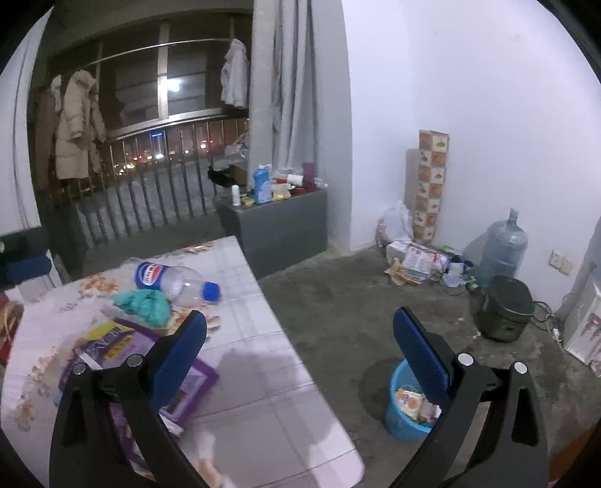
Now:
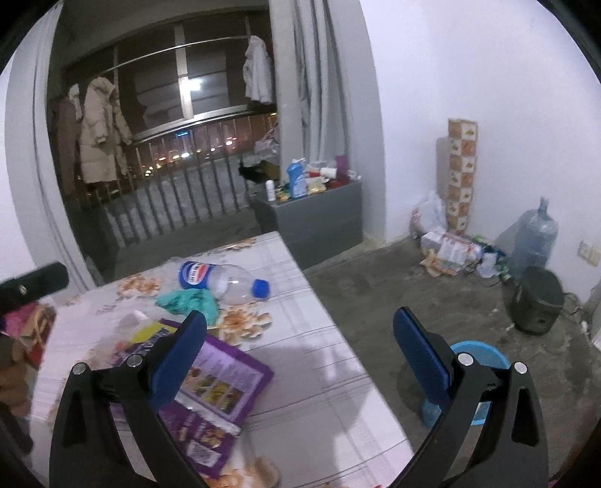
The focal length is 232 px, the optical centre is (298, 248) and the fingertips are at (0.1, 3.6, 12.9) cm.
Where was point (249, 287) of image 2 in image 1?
[200, 290]
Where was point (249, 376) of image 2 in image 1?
[192, 377]
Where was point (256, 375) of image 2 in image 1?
[200, 377]
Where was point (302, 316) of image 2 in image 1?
[251, 321]
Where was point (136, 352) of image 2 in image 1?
[90, 348]
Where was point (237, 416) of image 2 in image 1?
[180, 416]
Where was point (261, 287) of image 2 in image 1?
[212, 290]
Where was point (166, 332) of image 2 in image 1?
[119, 331]
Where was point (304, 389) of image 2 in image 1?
[247, 393]
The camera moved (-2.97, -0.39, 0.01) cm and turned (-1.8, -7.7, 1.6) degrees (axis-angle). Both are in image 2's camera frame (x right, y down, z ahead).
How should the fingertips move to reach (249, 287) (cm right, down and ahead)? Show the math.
Same point in image 1: (200, 290)
Lens distortion: too large to triangulate
Estimated depth ≈ 37.4 cm
Right of the camera ≈ -8.0 cm
Down from the camera ≈ 6.5 cm
Offset = (right, down, depth) - fingertips = (-8.0, 6.5, 37.4) - (0.1, 3.6, 12.9) = (-8.1, 2.9, 24.5) cm
Is that point where the fingertips would close? no
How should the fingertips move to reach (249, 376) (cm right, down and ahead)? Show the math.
Same point in image 1: (192, 377)
Lens distortion: too large to triangulate
Estimated depth ≈ 23.4 cm
Right of the camera ≈ -5.6 cm
Down from the camera ≈ 14.8 cm
Offset = (right, down, depth) - fingertips = (-5.6, 14.8, 23.4) - (0.1, 3.6, 12.9) = (-5.7, 11.2, 10.5) cm
Is that point where the fingertips would close? no
